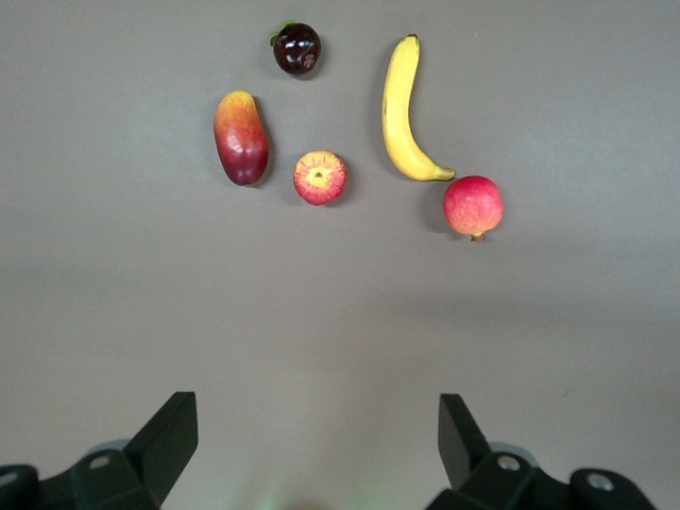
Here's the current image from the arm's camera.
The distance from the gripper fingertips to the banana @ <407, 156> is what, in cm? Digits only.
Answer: 43.6
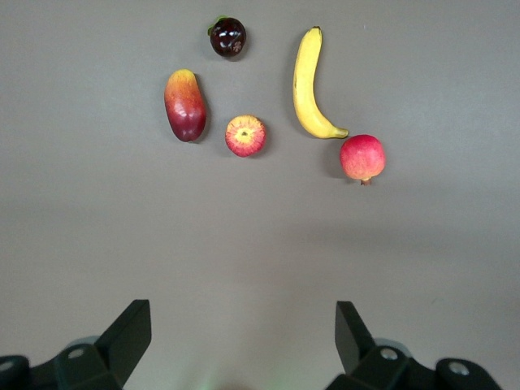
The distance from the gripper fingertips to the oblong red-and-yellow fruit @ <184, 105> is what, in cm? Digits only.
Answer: 44.0
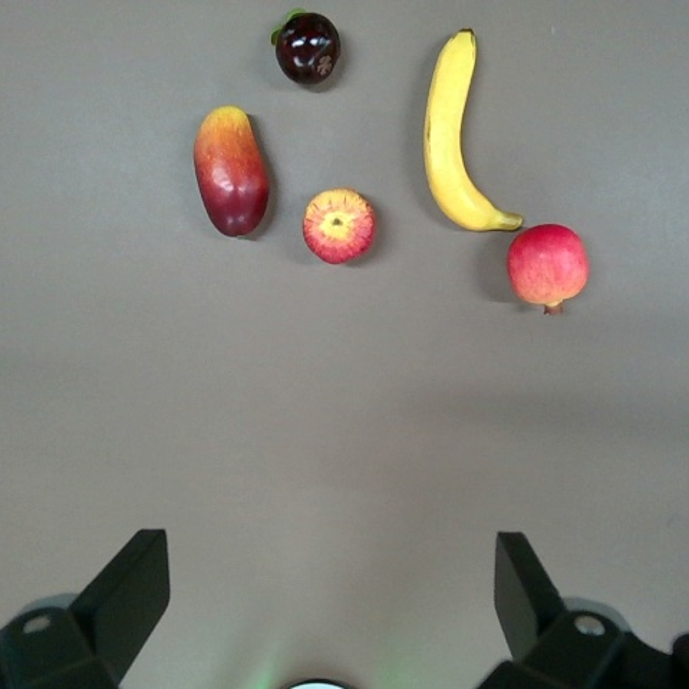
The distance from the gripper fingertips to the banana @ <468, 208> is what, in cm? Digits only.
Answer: 44.0
